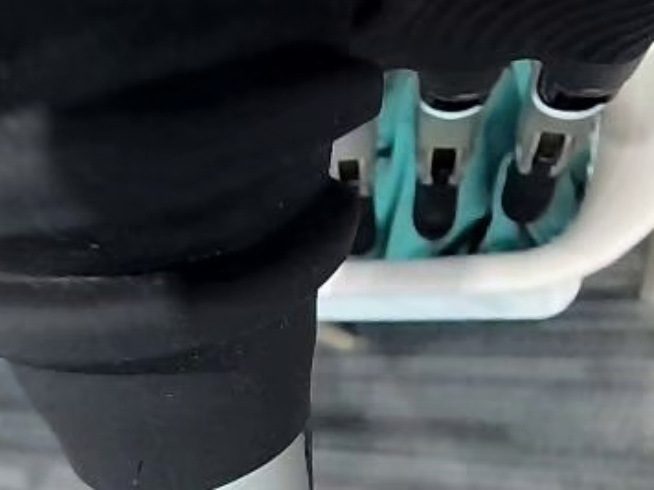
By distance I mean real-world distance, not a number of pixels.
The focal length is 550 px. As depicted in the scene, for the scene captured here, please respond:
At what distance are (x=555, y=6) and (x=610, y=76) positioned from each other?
3.0cm

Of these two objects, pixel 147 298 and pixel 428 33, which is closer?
pixel 147 298

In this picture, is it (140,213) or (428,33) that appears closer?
(140,213)

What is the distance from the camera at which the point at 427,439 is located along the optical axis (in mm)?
612

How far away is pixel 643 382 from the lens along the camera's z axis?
1.738 feet

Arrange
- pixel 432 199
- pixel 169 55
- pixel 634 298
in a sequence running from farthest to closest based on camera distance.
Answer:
pixel 634 298 > pixel 432 199 > pixel 169 55

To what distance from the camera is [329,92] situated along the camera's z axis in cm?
5.7

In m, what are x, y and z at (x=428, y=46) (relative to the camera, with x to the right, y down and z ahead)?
(0.015, -0.028, 0.082)

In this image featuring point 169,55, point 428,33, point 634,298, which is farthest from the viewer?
point 634,298

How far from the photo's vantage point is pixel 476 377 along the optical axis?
60.8 centimetres

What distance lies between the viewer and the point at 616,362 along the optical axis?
0.547 meters

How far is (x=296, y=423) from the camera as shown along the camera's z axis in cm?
8.1

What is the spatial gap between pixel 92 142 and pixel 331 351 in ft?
2.189

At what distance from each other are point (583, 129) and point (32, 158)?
119 mm

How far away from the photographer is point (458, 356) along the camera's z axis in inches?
24.56

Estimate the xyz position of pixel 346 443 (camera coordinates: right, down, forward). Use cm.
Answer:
(2.4, 24.2, 65.5)

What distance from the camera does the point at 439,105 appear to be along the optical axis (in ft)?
0.433

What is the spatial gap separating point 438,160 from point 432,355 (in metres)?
0.521

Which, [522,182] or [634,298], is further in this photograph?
[634,298]

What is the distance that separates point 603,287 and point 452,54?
57.1 centimetres

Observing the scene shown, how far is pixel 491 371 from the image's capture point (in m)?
0.602

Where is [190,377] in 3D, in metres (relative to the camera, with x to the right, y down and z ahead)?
(-0.016, 0.016, 0.069)

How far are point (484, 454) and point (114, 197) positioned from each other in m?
0.610
